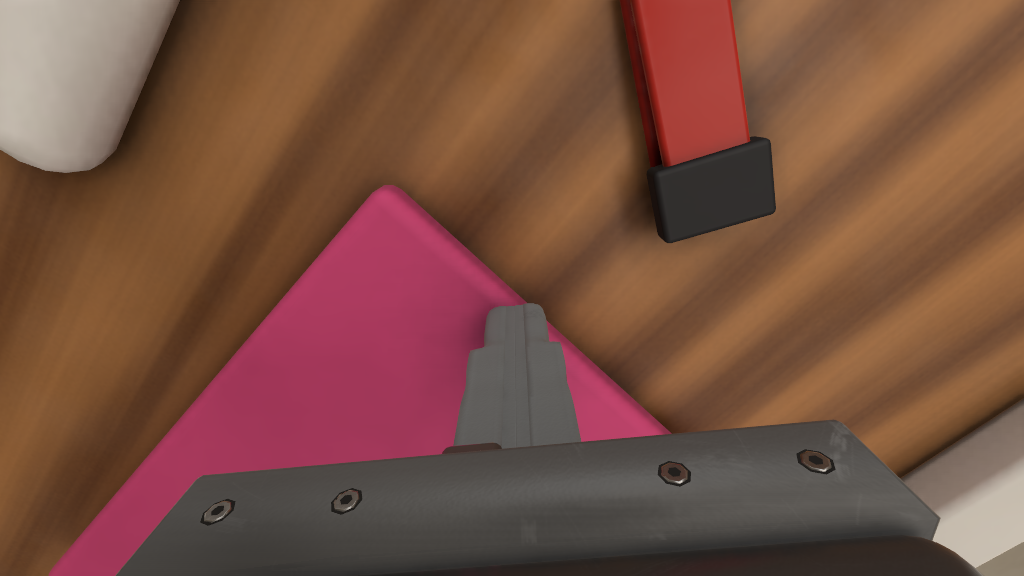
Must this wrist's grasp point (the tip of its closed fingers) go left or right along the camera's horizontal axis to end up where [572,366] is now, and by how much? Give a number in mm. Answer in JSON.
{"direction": "right", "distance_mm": 21}

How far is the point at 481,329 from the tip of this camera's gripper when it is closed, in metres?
0.013

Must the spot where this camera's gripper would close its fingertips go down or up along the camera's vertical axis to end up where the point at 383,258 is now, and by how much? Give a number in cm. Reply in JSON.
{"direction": "up", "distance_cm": 2.5}

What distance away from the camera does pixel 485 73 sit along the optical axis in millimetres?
146

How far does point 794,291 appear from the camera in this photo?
0.579 ft

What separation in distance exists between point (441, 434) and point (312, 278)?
8.1 centimetres

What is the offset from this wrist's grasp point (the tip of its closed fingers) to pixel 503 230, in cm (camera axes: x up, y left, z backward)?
(3.7, 0.5, -0.4)

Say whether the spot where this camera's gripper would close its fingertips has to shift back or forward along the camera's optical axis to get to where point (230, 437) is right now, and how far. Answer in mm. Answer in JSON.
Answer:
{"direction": "forward", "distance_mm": 21}

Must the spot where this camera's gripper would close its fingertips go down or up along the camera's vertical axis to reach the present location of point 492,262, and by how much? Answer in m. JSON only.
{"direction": "up", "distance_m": 0.025}

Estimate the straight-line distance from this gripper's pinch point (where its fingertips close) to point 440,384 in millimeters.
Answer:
39

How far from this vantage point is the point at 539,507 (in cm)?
6.3

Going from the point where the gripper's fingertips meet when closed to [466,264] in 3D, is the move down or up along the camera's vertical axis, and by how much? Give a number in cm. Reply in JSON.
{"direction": "up", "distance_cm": 2.3}

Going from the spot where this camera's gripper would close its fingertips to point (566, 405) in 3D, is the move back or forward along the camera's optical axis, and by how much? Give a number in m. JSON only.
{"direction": "back", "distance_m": 0.060}

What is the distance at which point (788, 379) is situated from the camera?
0.193 metres

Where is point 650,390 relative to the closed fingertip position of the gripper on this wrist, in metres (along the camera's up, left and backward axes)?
(-0.031, -0.060, -0.032)

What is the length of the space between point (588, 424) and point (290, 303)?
12.5 cm

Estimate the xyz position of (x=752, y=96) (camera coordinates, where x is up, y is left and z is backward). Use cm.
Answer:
(6.5, -8.1, -14.8)

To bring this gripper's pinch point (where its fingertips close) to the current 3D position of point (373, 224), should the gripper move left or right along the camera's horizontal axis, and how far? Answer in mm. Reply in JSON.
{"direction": "left", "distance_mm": 49}

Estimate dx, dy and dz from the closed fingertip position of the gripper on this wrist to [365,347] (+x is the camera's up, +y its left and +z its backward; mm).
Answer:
(-7, 58, -3)

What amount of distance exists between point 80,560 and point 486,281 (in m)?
0.249
